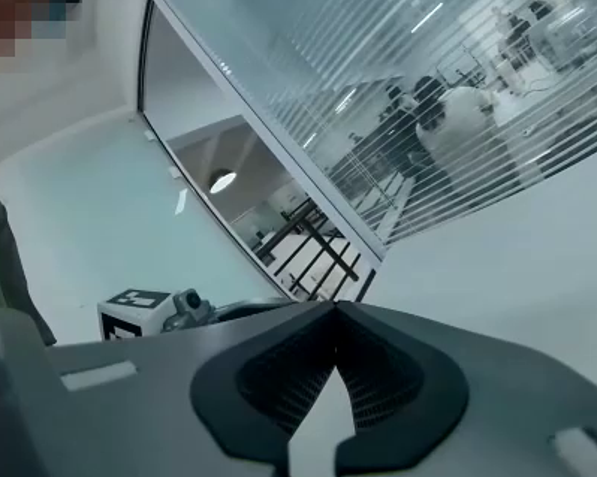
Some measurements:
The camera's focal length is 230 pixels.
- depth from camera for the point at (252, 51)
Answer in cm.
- Its depth is about 54.5 centimetres.
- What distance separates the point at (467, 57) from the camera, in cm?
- Close to 26.4 centimetres.
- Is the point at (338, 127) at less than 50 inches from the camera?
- yep
